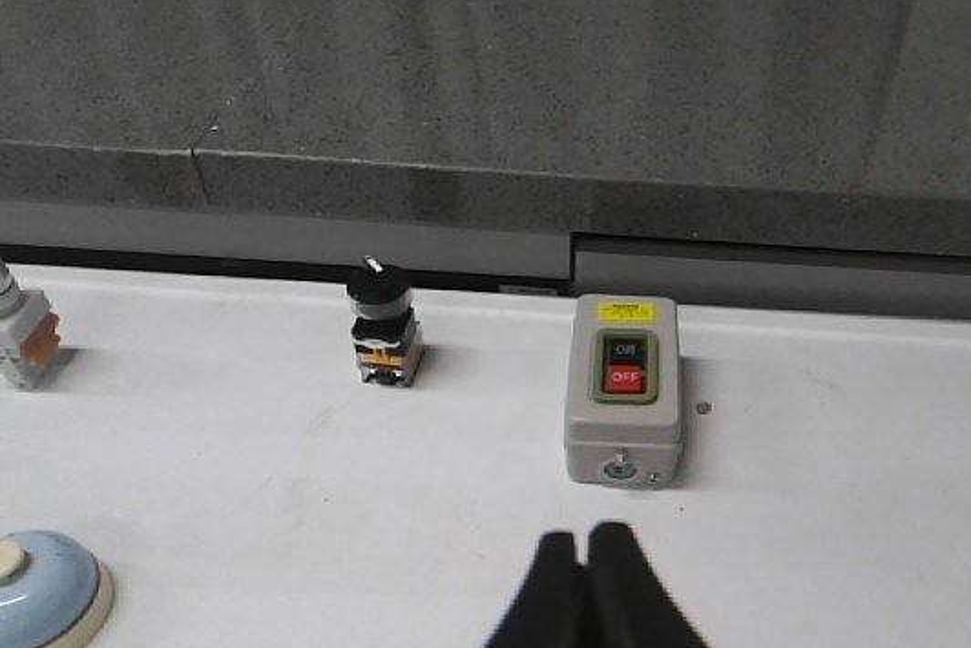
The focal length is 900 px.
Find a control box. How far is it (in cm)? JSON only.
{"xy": [623, 409], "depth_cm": 44.3}
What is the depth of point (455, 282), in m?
0.592
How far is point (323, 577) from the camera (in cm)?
42.7
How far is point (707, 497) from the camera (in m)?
0.467
